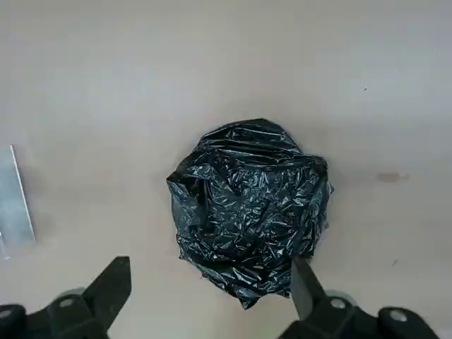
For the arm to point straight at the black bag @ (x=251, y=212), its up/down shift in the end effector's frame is 0.090 m down.
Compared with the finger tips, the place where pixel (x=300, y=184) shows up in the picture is higher.
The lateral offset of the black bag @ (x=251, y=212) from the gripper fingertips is 0.053 m to the right.
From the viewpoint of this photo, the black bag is 0.599 m away.
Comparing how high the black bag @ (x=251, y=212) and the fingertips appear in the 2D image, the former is higher.
